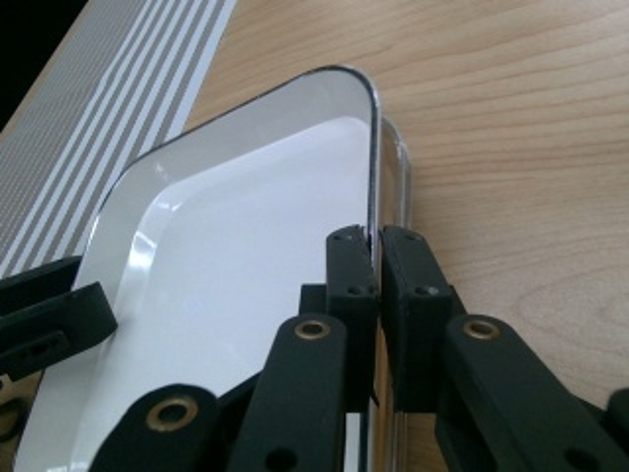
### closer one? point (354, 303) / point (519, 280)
point (354, 303)

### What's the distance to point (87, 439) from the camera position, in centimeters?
approx. 18.3 centimetres

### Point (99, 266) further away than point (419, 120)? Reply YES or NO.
YES

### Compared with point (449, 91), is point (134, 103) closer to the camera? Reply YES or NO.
NO

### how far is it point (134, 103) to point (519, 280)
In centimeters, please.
approx. 30.6 centimetres

